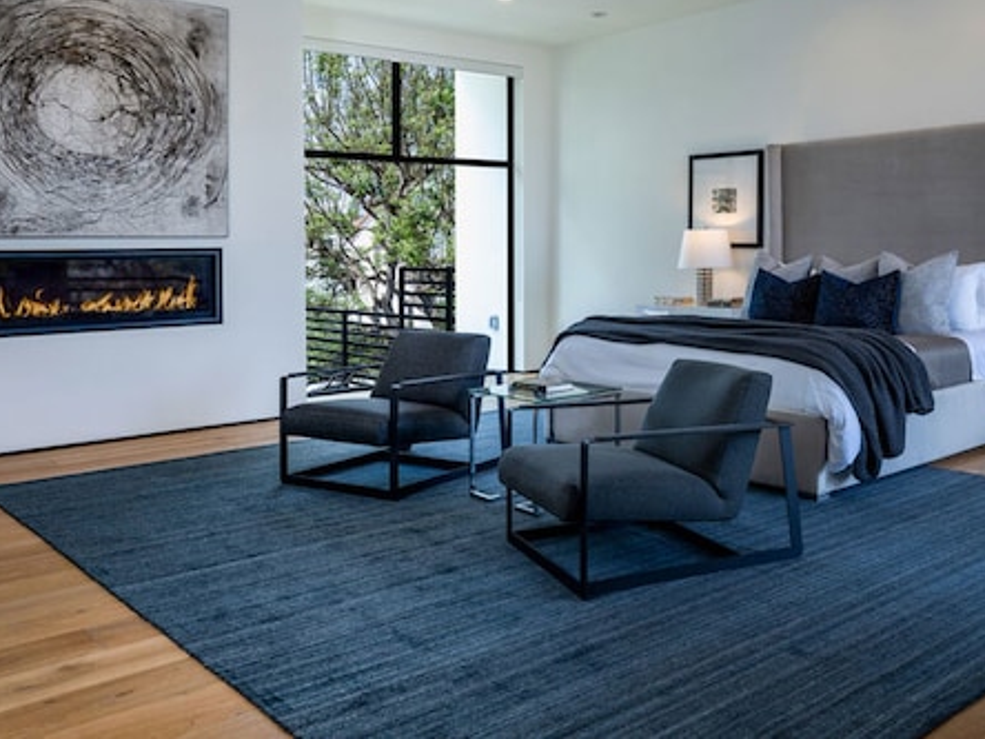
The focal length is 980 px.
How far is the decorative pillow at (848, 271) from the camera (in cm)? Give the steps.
Endpoints: (819, 268), (878, 270)
True span ≈ 35.7 cm
Span in the image = √((878 − 819)² + (270 − 268)²) = 59 px
Depth = focal length × true span ÷ span in the image = 980 × 35.7 ÷ 59 = 593.0 cm
